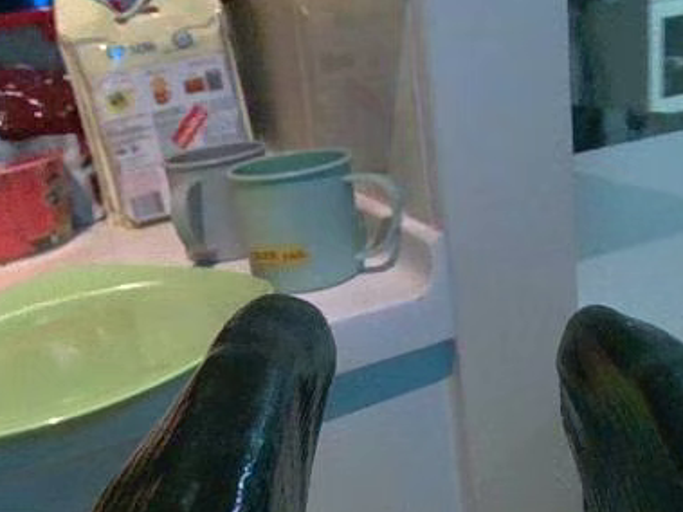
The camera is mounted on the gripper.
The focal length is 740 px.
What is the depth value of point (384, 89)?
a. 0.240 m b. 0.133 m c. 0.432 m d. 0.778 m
c
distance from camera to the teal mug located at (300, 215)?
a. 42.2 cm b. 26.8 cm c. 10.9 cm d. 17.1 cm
a
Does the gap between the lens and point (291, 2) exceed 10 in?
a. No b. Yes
b
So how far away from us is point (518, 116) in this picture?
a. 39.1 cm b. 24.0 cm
a
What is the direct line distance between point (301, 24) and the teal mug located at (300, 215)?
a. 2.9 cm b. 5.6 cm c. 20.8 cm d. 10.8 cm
c
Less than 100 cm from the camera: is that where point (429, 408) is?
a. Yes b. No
a
